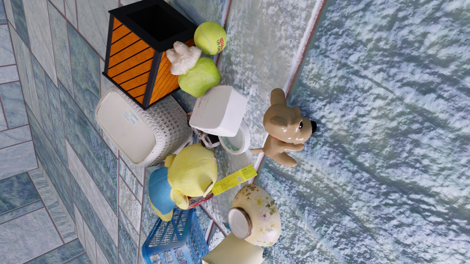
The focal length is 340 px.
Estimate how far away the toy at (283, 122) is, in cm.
58.8
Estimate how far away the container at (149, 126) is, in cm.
87.9
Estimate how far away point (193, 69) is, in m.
0.646
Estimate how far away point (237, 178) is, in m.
0.775
